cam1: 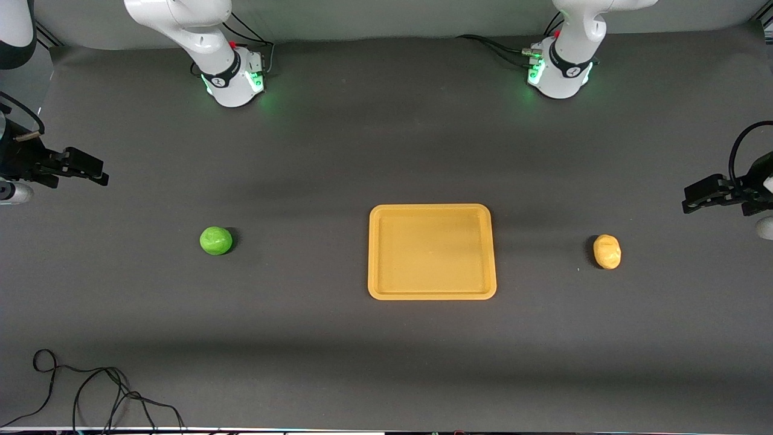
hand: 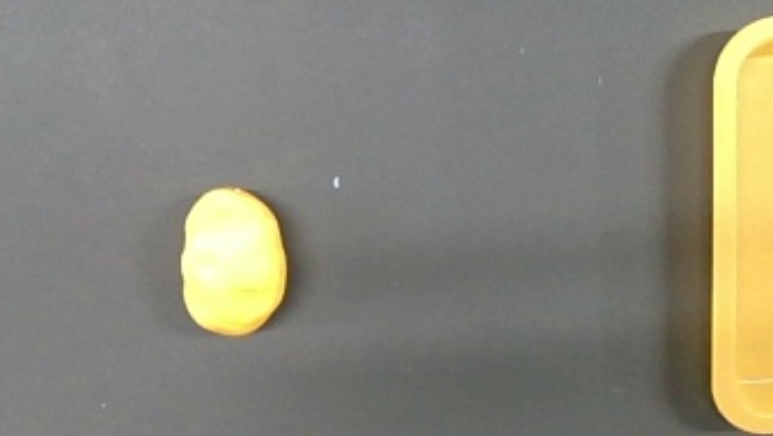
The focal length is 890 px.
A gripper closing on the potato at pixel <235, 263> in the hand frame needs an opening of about 6.6 centimetres.
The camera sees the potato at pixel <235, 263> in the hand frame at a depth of 53.7 centimetres.
